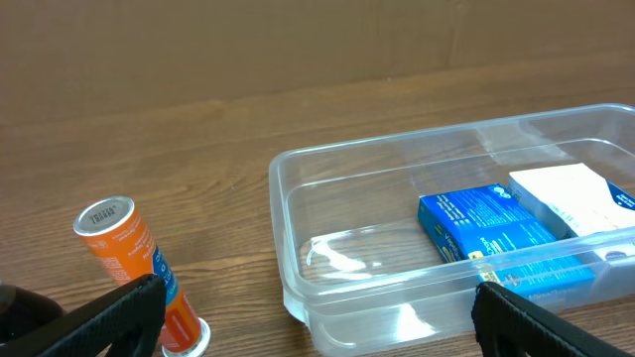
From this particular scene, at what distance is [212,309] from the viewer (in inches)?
10.28

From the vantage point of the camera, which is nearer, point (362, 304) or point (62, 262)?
point (362, 304)

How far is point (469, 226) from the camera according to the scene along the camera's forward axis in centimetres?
26.4

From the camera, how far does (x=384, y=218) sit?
1.034 feet

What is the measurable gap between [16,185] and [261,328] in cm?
40.2

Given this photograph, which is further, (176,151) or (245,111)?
(245,111)

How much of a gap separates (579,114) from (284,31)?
0.431 m

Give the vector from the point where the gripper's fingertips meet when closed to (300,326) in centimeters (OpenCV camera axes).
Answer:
(-1.4, 7.9, 15.0)

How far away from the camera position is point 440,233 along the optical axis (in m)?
0.278

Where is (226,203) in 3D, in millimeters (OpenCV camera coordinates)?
(-104, 27, 361)

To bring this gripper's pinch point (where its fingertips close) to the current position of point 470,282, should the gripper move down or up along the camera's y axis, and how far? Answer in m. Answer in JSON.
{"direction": "down", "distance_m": 0.024}

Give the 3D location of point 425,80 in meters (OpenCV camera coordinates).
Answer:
(0.196, -0.183, 0.594)

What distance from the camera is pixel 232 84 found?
577mm

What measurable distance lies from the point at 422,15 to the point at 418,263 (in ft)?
1.521

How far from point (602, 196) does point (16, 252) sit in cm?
54.9

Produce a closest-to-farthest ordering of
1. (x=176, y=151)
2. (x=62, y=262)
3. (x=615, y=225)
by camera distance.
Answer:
(x=615, y=225)
(x=62, y=262)
(x=176, y=151)

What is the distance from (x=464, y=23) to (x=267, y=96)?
381 millimetres

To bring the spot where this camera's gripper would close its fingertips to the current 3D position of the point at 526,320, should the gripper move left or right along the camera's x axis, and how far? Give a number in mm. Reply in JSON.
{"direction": "right", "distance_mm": 47}

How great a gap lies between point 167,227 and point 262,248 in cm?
11.1

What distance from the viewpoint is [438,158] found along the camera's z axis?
0.919 feet

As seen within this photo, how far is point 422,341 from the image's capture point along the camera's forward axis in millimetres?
230

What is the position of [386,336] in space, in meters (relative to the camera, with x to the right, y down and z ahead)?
(0.045, 0.106, 0.217)

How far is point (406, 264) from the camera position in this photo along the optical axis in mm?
283

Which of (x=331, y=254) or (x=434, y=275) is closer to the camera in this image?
(x=434, y=275)

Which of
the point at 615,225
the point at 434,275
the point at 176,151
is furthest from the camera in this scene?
the point at 176,151

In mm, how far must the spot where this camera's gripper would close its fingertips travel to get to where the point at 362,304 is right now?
87

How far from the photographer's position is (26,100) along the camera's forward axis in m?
0.533
